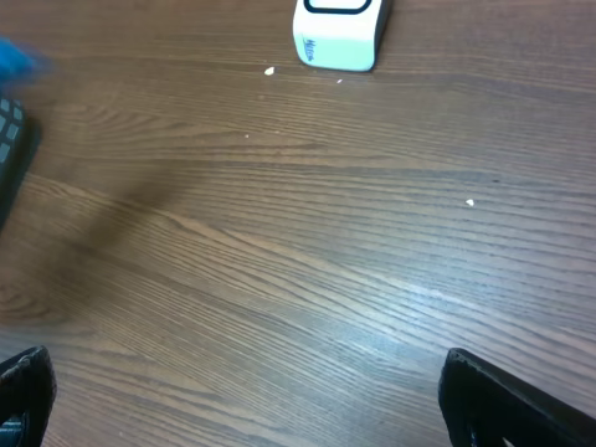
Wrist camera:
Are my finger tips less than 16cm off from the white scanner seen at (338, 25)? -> no
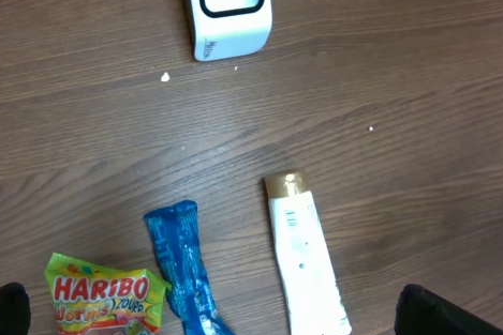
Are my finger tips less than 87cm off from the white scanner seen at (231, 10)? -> yes
